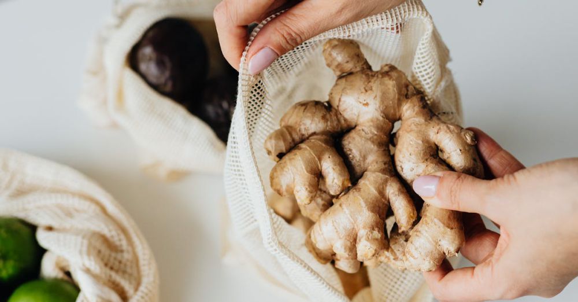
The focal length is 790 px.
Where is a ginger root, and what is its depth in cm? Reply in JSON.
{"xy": [369, 166], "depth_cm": 45.3}
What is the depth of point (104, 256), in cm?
51.9
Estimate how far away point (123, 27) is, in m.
0.568
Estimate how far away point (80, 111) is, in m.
0.622
